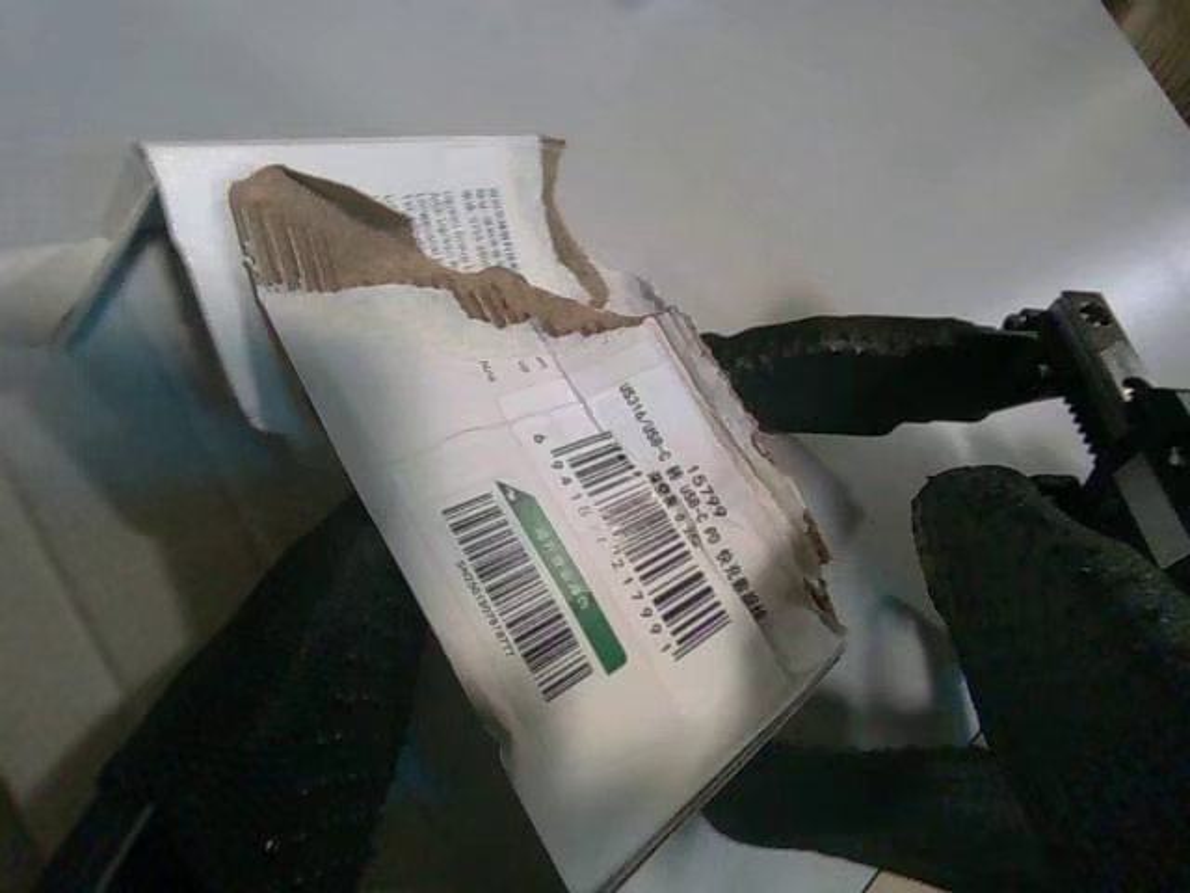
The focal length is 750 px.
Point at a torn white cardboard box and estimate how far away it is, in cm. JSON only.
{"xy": [605, 553], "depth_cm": 9.3}
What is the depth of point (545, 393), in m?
0.10
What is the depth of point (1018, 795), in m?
0.07
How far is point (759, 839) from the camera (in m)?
0.11
